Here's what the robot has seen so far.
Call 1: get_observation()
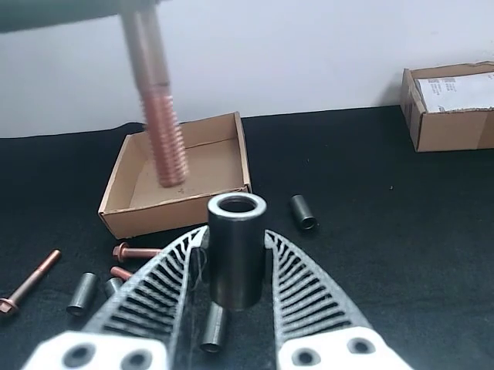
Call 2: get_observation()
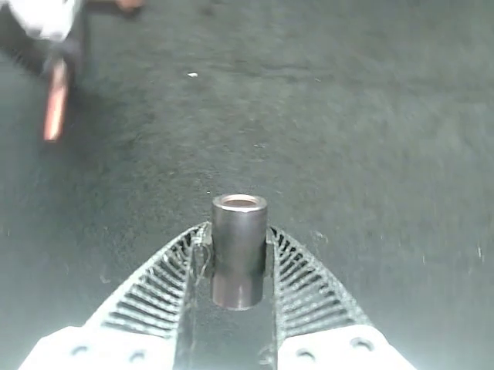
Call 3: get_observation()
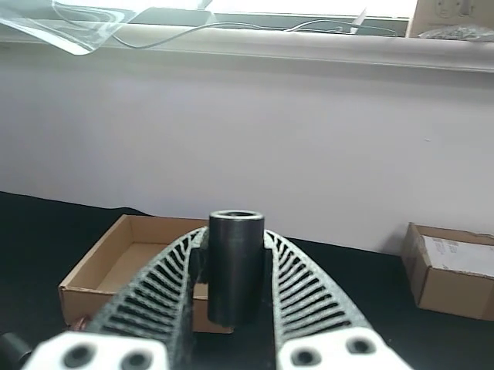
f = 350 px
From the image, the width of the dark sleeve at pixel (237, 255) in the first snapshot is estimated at 2.0 cm.
